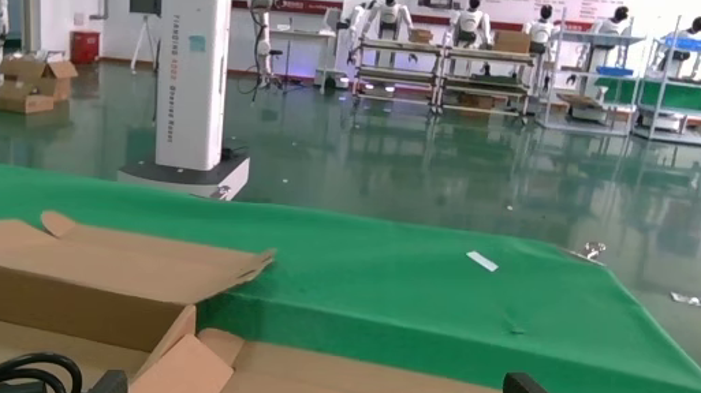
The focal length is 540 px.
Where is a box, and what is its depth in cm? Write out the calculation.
Location: (510, 42)
Endpoints: (497, 40), (529, 43)
Size in pixels = √((529 - 497)² + (43 - 40)²) = 32 px
Real size ≈ 33.4 cm
Depth = focal length × real size / size in pixels = 540 × 33.4 / 32 = 563.6 cm
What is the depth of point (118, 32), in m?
7.007
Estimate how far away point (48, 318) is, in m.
0.473
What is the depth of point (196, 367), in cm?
39.4
